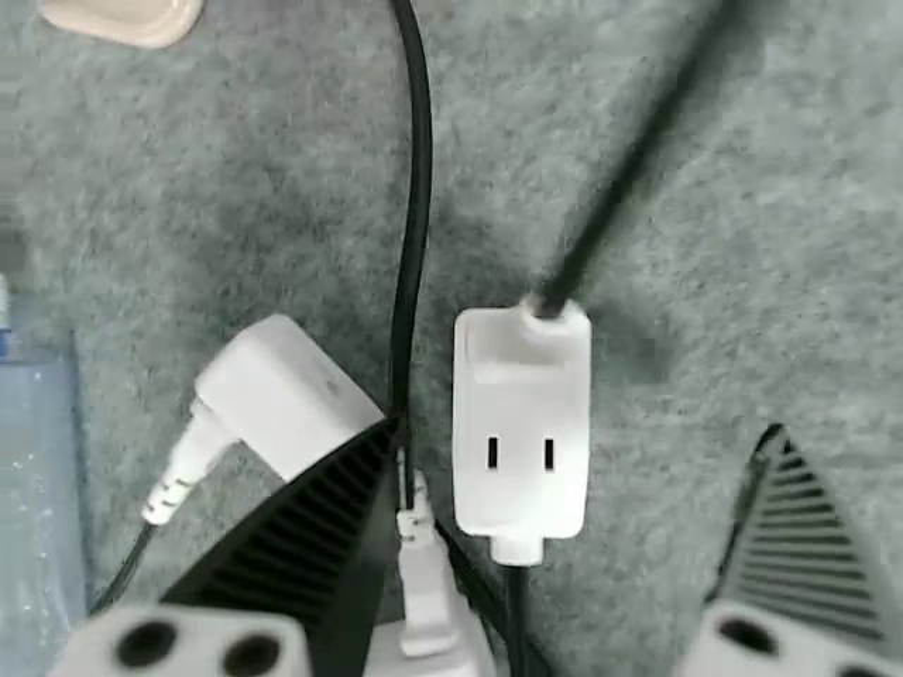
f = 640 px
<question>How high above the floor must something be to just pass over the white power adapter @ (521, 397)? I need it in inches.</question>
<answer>1.3in</answer>
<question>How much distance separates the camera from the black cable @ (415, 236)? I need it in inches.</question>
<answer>6.4in</answer>
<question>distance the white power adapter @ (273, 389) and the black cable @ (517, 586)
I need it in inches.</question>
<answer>2.7in</answer>
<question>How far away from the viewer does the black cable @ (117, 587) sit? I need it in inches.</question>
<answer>8.1in</answer>
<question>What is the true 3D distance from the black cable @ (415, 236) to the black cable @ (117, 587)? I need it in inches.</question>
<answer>6.0in</answer>
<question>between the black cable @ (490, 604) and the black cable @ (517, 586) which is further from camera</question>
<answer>the black cable @ (490, 604)</answer>
